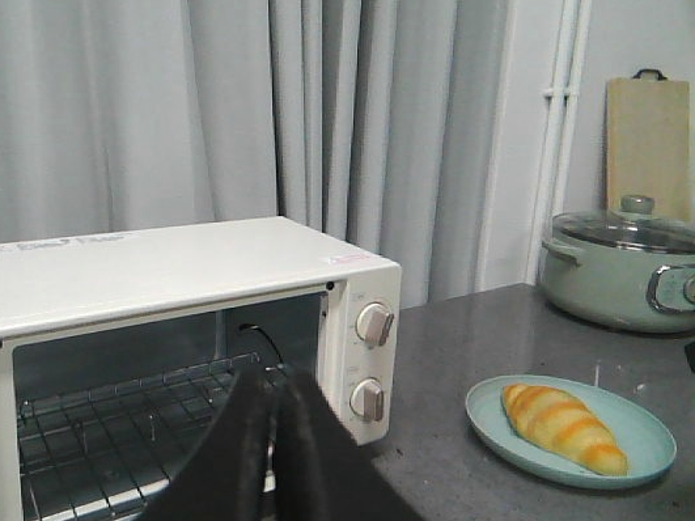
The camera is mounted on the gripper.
The bread at [547, 416] is roughly 0.058 metres across.
The depth at the bread at [547, 416] is 0.656 metres.
